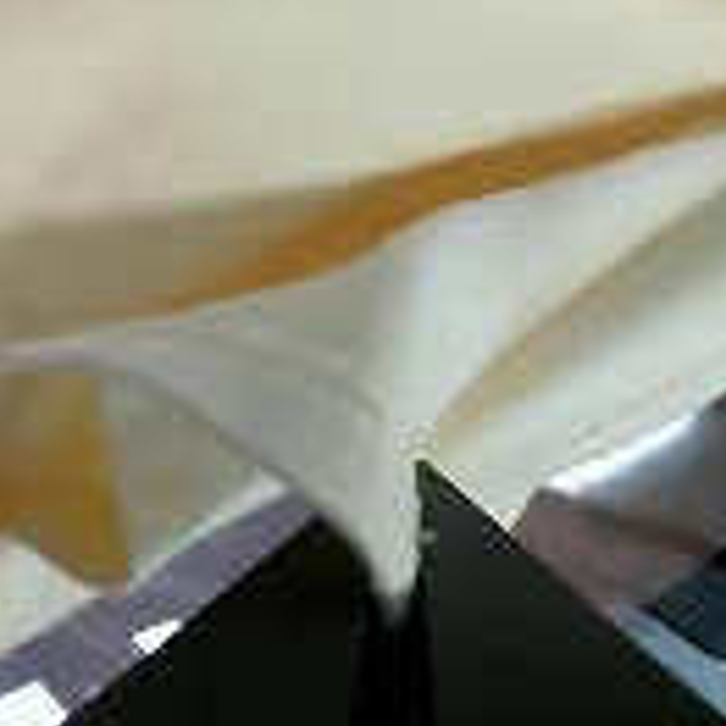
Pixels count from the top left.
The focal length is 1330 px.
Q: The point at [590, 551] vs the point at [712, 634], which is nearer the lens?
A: It's the point at [590, 551].
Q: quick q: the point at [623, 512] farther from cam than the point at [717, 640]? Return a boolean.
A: False
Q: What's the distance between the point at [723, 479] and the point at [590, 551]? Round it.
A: approx 8 cm
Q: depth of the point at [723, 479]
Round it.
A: It's 51 cm away.
